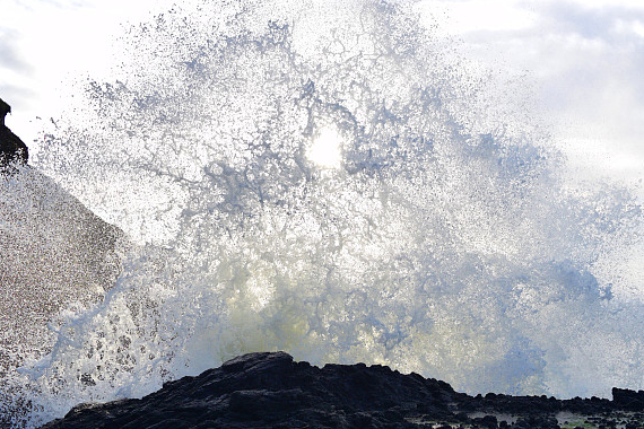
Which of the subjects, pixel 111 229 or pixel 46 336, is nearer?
pixel 46 336

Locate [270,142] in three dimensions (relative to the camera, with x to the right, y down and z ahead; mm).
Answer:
(-1342, -1882, 16769)

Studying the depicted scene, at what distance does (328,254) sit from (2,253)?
11.4 meters

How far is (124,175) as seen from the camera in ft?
57.4

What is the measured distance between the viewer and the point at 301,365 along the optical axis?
11.5m

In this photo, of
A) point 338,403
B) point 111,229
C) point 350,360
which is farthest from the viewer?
point 111,229

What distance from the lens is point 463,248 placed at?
15.7 m

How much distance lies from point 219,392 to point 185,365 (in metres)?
3.87

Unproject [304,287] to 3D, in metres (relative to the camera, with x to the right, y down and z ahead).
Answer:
(-0.42, 1.77, 15.43)

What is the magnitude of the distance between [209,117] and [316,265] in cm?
502

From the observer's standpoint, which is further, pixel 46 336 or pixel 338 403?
pixel 46 336

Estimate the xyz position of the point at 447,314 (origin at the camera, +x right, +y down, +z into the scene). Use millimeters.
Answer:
(3021, 2397, 15100)

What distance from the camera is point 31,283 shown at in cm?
2086

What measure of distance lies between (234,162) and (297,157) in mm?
1648

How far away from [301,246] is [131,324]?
4.38 m

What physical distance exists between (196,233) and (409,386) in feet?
23.0

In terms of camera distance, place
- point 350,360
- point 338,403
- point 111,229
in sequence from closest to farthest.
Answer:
point 338,403 → point 350,360 → point 111,229

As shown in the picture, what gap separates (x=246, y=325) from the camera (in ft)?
49.7

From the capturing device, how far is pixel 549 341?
49.1 feet

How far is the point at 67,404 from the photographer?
42.5 feet

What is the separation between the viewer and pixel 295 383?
11.0 meters

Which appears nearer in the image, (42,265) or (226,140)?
(226,140)

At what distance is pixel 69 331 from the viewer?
13.8m
